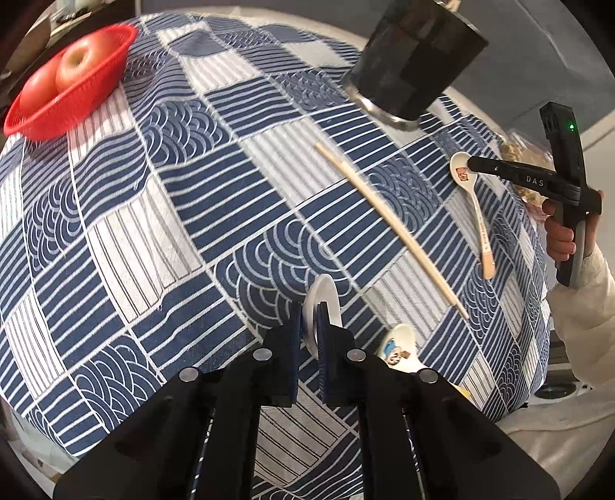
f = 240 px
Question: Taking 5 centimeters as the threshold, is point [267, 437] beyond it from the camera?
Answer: yes

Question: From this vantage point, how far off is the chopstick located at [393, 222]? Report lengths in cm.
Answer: 18.7

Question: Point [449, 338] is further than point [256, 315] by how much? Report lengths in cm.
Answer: 4.0

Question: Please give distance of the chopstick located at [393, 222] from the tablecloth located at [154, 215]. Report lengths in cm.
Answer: 18.2

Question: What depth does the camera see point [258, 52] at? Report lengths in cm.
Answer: 21.3

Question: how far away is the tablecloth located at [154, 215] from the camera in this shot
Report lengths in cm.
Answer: 13.3

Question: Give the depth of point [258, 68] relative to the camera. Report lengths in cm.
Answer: 20.3

